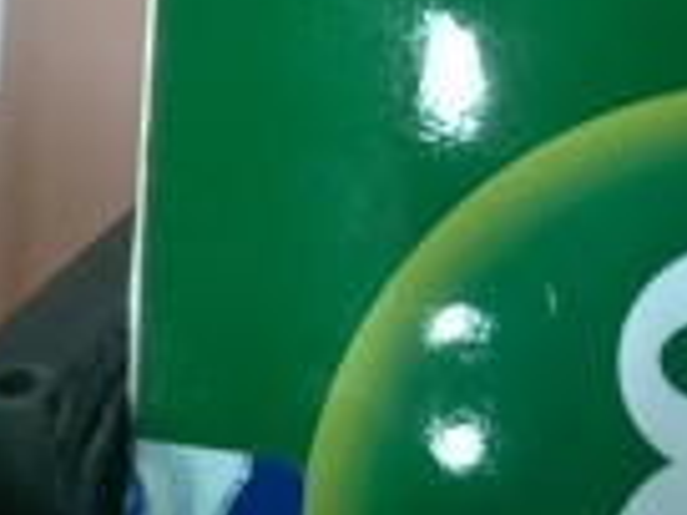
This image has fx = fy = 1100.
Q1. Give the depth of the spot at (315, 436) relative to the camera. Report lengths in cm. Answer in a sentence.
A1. From the lens, the spot at (315, 436) is about 7.3 cm away.

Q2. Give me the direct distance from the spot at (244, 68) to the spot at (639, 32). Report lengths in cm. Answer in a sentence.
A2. Taking depth into account, the spot at (244, 68) and the spot at (639, 32) are 2.6 cm apart.

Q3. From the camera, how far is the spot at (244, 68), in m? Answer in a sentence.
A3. The distance between the lens and the spot at (244, 68) is 0.074 m.

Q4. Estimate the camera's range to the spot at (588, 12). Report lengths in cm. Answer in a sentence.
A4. The distance from the camera to the spot at (588, 12) is 6.8 cm.

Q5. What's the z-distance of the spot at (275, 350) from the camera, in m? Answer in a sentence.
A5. The spot at (275, 350) has a depth from the camera of 0.074 m.

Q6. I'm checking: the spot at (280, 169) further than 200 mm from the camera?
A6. No.

